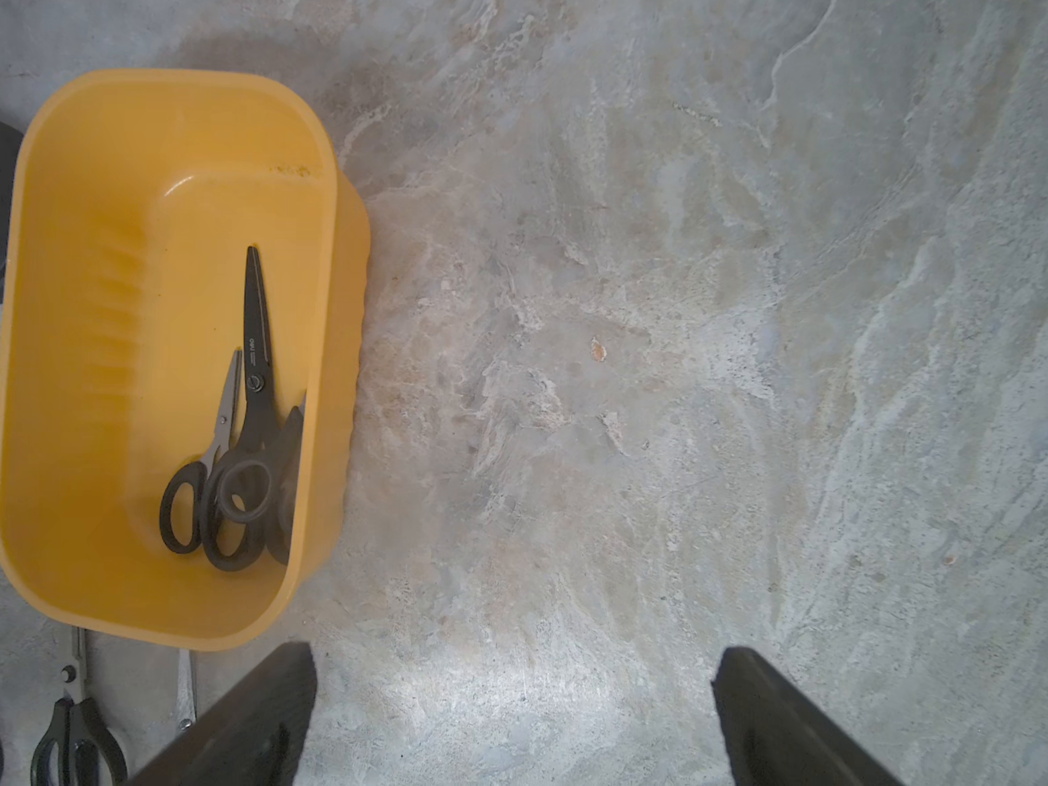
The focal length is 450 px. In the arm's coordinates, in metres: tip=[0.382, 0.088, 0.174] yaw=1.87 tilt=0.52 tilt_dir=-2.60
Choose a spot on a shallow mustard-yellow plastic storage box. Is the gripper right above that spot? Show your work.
Shallow mustard-yellow plastic storage box: pixel (172, 167)
Going straight down, the gripper lands at: (554, 517)
Offset right in the picture: about -0.226 m
Offset up in the picture: about 0.189 m
Picture right, in the arm's axes = (cos(yaw), sin(yaw)) = (cos(1.87), sin(1.87)) = (-0.295, 0.956)
Picture up, in the arm's axes = (-sin(yaw), cos(yaw)) = (-0.956, -0.295)
Move = offset right * picture right + offset up * picture up = -0.226 * (-0.295, 0.956) + 0.189 * (-0.956, -0.295) = (-0.114, -0.272) m
Target = tip + move = (0.382, 0.088) + (-0.114, -0.272) = (0.268, -0.184) m
Length of the move = sqrt((-0.114)^2 + (-0.272)^2) = 0.295 m
Lined up (within 0.02 m)? 0.295 >= 0.02, so no
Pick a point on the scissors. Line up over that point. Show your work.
Scissors: pixel (78, 740)
Going straight down, the gripper lands at: (554, 517)
Offset right in the picture: about -0.303 m
Offset up in the picture: about -0.142 m
Picture right, in the arm's axes = (cos(yaw), sin(yaw)) = (cos(1.87), sin(1.87)) = (-0.295, 0.956)
Picture up, in the arm's axes = (-sin(yaw), cos(yaw)) = (-0.956, -0.295)
Move = offset right * picture right + offset up * picture up = -0.303 * (-0.295, 0.956) + (-0.142) * (-0.956, -0.295) = (0.225, -0.248) m
Target = tip + move = (0.382, 0.088) + (0.225, -0.248) = (0.607, -0.160) m
Length of the move = sqrt(0.225^2 + (-0.248)^2) = 0.335 m
Lined up already (within 0.02 m)? 0.335 >= 0.02, so no
